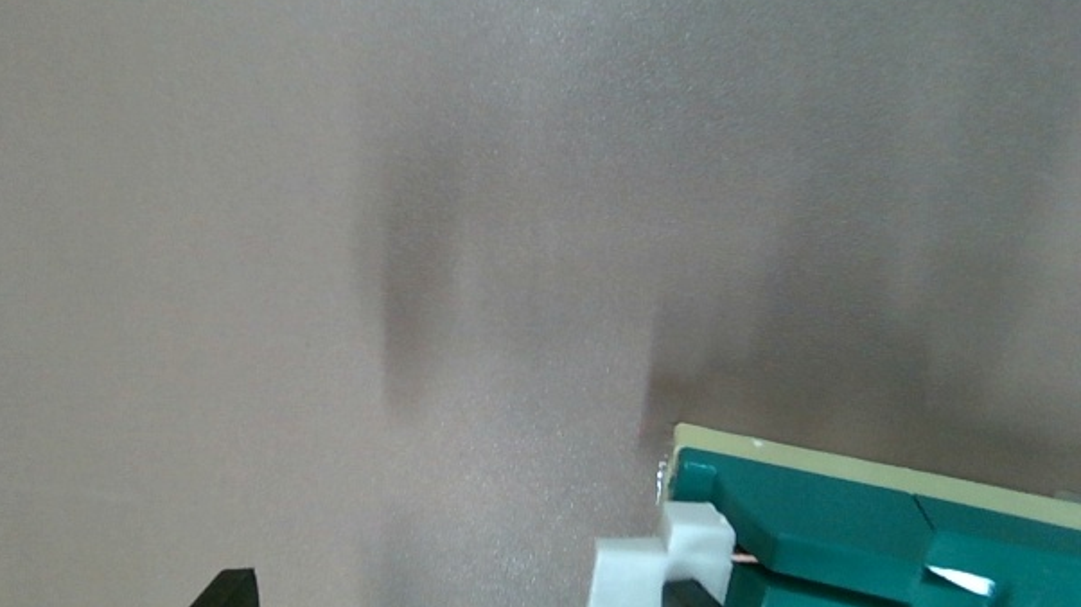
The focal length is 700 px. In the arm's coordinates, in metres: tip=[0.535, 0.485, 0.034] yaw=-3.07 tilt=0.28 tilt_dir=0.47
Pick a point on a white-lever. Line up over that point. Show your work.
White-lever: at (654, 582)
Where the gripper would land: (498, 516)
Gap right in the image ≈ 0.044 m
Gap up in the image ≈ 0.011 m, after correcting for the viewing angle (in raw pixels, the point is below the landing spot)
Image right, in the arm's axes = (cos(yaw), sin(yaw)) = (cos(-3.07), sin(-3.07)) = (-0.997, -0.072)
Image up, in the arm's axes = (-sin(yaw), cos(yaw)) = (0.072, -0.997)
Move = gap right × image right + gap up × image up = 0.044 × (-0.997, -0.072) + 0.011 × (0.072, -0.997) = (-0.043, -0.014) m
New position = tip + move = (0.535, 0.485) + (-0.043, -0.014) = (0.492, 0.471) m
Length of the move = √((-0.043)² + (-0.014)²) = 0.045 m
Lined up before the move (within 0.02 m)? 0.045 ≥ 0.02, so no
